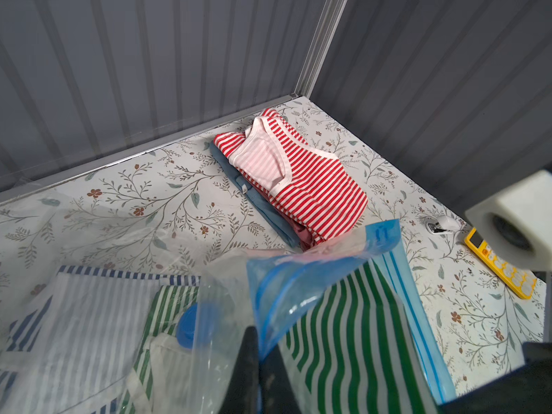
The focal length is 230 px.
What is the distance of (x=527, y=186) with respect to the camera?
9.8 centimetres

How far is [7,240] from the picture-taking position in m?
0.273

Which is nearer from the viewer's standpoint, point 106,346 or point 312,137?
point 106,346

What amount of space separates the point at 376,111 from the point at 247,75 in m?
0.355

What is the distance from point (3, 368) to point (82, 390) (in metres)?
0.084

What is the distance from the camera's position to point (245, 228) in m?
0.391

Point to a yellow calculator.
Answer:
(500,268)

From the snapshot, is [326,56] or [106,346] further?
[326,56]

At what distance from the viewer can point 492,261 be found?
504 mm

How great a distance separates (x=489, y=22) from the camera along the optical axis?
455mm

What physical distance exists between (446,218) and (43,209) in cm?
71.1

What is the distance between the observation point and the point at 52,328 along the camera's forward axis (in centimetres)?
23.9

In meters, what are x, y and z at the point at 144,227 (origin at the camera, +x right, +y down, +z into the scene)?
(-0.201, 0.029, 0.339)

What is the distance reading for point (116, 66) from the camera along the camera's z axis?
1.097ft

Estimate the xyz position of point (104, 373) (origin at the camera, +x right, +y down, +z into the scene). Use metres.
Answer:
(-0.179, 0.162, 0.227)

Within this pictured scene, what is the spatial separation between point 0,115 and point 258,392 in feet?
1.434

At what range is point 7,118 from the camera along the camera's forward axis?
0.278 meters

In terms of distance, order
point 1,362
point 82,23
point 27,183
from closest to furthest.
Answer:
1. point 1,362
2. point 82,23
3. point 27,183
